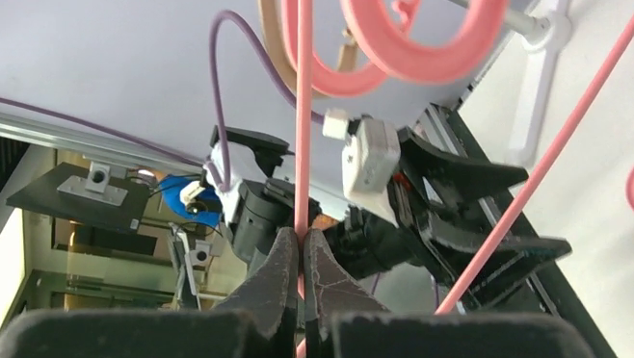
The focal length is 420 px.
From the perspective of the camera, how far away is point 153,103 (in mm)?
772

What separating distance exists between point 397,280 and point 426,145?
0.486 metres

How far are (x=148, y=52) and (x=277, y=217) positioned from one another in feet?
1.564

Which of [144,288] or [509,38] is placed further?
[144,288]

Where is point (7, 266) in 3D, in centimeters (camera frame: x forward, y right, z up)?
(404.8, -311.2, -87.6)

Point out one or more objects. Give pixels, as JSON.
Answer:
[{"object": "thin pink hanger", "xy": [303, 100]}]

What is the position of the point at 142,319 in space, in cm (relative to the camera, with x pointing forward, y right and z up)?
(3.4, -1.4, -1.2)

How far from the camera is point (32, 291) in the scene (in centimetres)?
425.7

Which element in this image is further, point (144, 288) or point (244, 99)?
point (144, 288)

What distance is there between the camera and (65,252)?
4396 millimetres

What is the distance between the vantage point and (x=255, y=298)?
8.2cm

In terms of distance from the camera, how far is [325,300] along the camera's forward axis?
82mm

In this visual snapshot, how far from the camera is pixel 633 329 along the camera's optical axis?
414mm

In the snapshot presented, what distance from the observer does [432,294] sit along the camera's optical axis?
2.282ft

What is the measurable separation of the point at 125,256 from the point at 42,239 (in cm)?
86.8

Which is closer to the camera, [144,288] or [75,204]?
[75,204]

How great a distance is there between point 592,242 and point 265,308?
0.509 metres

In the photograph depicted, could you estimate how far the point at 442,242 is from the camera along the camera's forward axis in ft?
0.926
